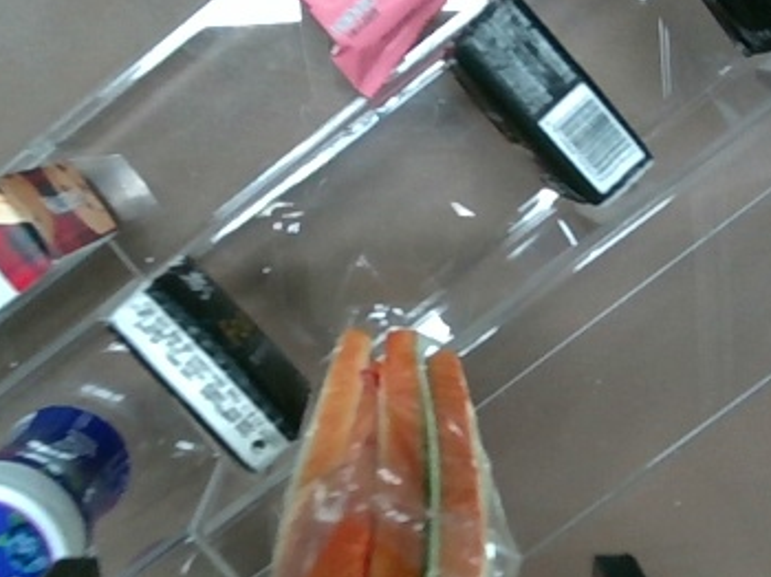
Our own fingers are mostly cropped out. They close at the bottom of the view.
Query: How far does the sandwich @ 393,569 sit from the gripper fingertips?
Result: 4.3 centimetres
